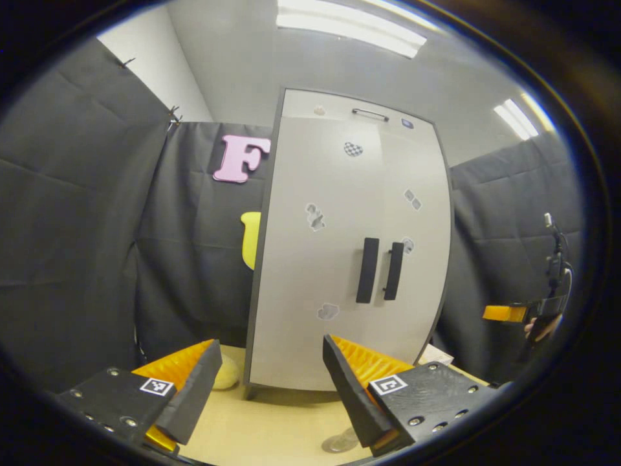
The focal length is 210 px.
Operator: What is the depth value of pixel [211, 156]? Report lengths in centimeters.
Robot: About 95.5cm
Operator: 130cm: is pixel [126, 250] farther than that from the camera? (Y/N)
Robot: N
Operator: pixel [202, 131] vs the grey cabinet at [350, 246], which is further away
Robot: Pixel [202, 131]
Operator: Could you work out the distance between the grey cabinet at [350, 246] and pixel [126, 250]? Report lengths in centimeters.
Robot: About 93.1cm
